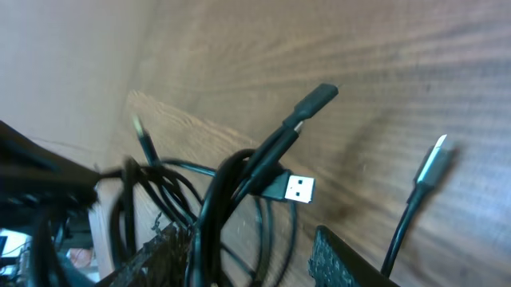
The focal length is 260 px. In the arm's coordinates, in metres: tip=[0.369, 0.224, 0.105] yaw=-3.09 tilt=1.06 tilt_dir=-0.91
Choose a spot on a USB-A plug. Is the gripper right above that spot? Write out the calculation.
USB-A plug: pixel (297, 189)
Spot straight below the gripper: (379, 240)
Error right in the picture ≈ -0.006 m
Error up in the picture ≈ 0.023 m
Picture right, in the arm's axes = (cos(yaw), sin(yaw)) = (cos(-3.09), sin(-3.09)) = (-0.999, -0.052)
Picture up, in the arm's axes = (-sin(yaw), cos(yaw)) = (0.052, -0.999)
Move = error right * picture right + error up * picture up = -0.006 * (-0.999, -0.052) + 0.023 * (0.052, -0.999) = (0.007, -0.023) m
New position = tip + move = (0.369, 0.224) + (0.007, -0.023) = (0.376, 0.201) m
Distance to move = sqrt(0.007^2 + (-0.023)^2) = 0.024 m
Lined up (within 0.02 m)? 0.024 >= 0.02, so no
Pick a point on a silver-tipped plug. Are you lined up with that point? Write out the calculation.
Silver-tipped plug: pixel (433, 159)
Spot straight below the gripper: (379, 240)
Error right in the picture ≈ 0.041 m
Error up in the picture ≈ 0.046 m
Picture right, in the arm's axes = (cos(yaw), sin(yaw)) = (cos(-3.09), sin(-3.09)) = (-0.999, -0.052)
Picture up, in the arm's axes = (-sin(yaw), cos(yaw)) = (0.052, -0.999)
Move = error right * picture right + error up * picture up = 0.041 * (-0.999, -0.052) + 0.046 * (0.052, -0.999) = (-0.039, -0.048) m
New position = tip + move = (0.369, 0.224) + (-0.039, -0.048) = (0.330, 0.176) m
Distance to move = sqrt((-0.039)^2 + (-0.048)^2) = 0.062 m
Lined up (within 0.02 m)? 0.062 >= 0.02, so no
